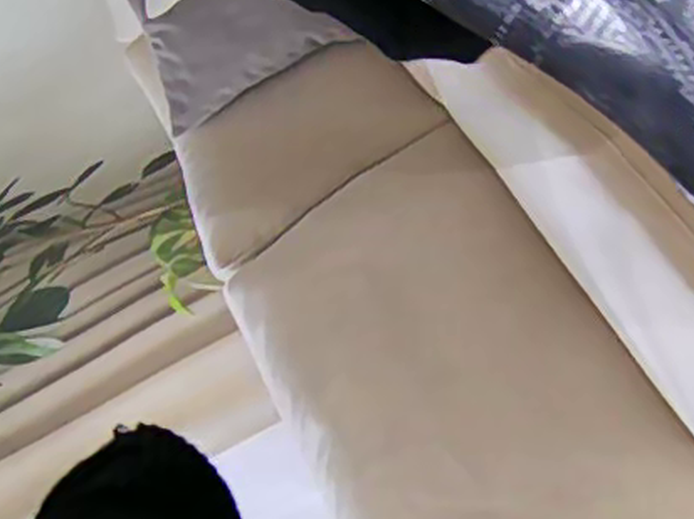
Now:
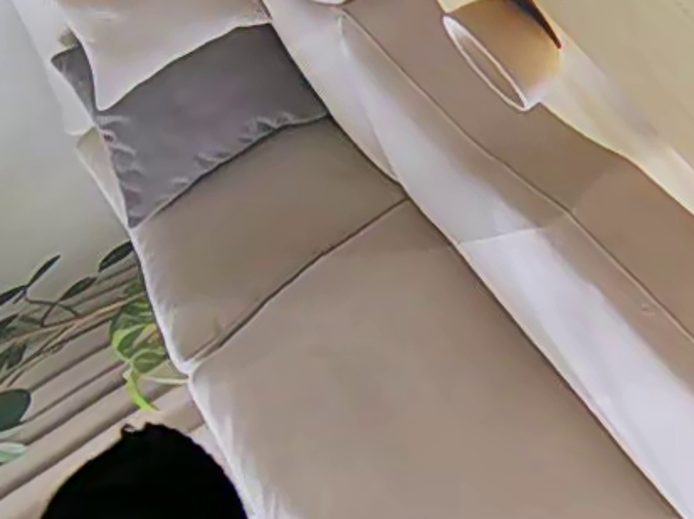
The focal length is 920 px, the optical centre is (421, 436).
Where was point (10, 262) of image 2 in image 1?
[55, 165]
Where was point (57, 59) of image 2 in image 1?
out of view
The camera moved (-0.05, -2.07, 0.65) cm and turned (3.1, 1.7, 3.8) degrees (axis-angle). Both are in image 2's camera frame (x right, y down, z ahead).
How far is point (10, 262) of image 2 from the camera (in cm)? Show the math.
In image 1: (55, 165)
Lens distortion: small
With the camera's turn undone = (55, 165) rotated by (-3.1, -1.7, -3.8) degrees = (13, 241)
Shift in y = 241 − 262 = -21 px
Pixels from centre = 241 − 436 = -195 px
Depth = (focal length × move down − pixels from centre × move ahead) ÷ shift = (920 × (-2.07) − (-195) × 0.65) ÷ (-21) = (-1904.4 − (-126.75)) ÷ (-21) = -1777.65 ÷ (-21) = 84.7 cm
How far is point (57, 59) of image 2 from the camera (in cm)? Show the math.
In image 1: out of view, so can't triangulate
Estimated depth ≈ 88.5 cm
